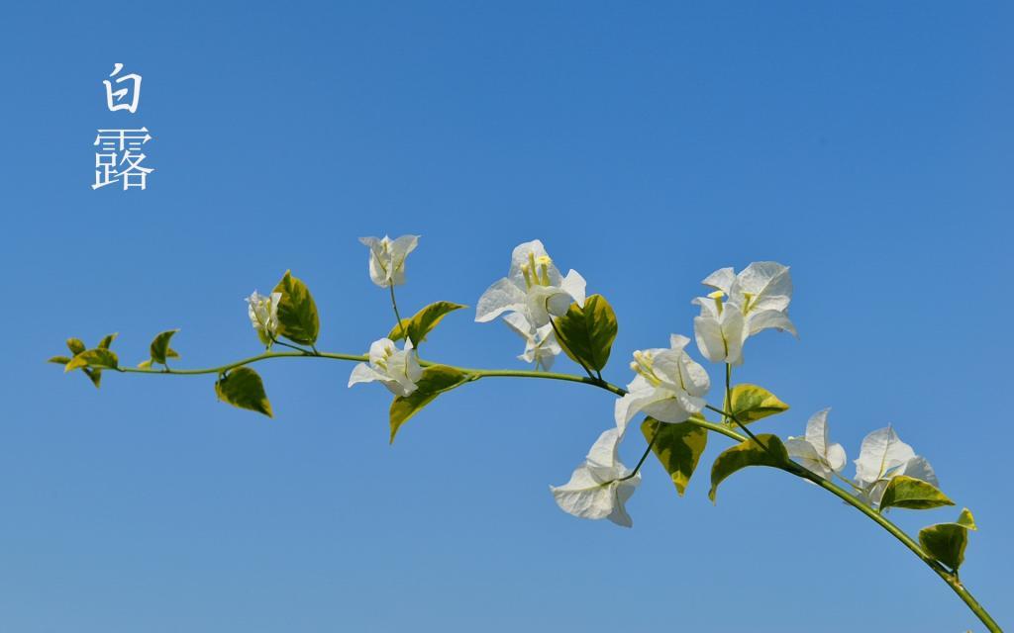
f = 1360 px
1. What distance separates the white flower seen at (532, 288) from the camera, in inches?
approx. 24.5 in
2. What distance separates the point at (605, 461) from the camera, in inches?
approx. 24.6 in
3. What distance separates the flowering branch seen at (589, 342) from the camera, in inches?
approx. 24.9 in
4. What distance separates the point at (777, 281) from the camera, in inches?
approx. 23.7 in
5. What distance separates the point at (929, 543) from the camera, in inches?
approx. 23.5 in
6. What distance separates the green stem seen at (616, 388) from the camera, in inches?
approx. 25.1 in
